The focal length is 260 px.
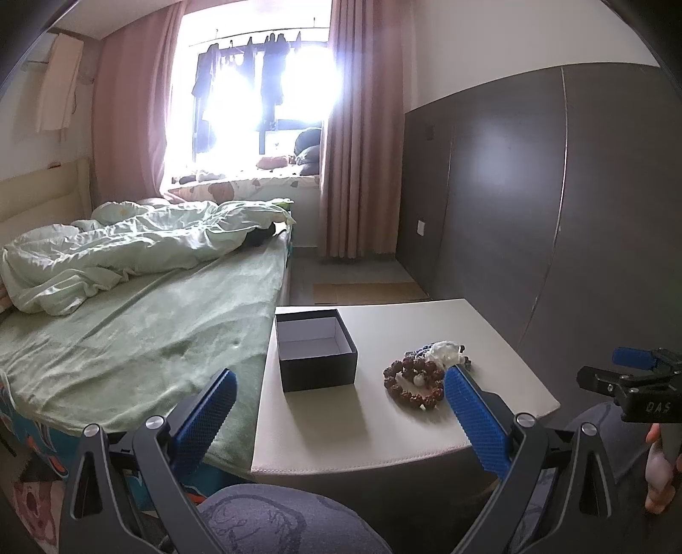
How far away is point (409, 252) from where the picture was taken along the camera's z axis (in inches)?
70.96

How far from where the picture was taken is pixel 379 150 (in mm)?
1640

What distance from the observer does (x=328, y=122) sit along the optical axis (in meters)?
1.470

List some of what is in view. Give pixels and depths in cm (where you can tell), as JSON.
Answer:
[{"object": "bed", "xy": [128, 337], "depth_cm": 39.6}, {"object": "white low table", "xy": [367, 431], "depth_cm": 28.6}, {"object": "brown bead bracelet", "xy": [409, 384]}, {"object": "open black box", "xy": [314, 350]}]

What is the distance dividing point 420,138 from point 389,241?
0.822m

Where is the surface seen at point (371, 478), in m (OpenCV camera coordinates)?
(0.035, 0.216, 0.246)

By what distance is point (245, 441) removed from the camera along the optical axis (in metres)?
0.264

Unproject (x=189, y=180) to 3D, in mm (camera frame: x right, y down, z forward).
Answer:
(-1386, -1023, 1952)

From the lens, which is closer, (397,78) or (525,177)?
(525,177)

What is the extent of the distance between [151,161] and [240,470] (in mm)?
2032

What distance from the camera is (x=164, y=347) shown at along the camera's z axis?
38.5 cm

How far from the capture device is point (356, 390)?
1.143ft

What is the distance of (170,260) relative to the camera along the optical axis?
2.271 ft

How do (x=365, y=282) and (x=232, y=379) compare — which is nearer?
(x=232, y=379)

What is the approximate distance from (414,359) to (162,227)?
121.7 cm

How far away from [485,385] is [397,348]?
0.538 feet

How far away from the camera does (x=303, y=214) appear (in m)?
1.889

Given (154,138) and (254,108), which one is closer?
(154,138)
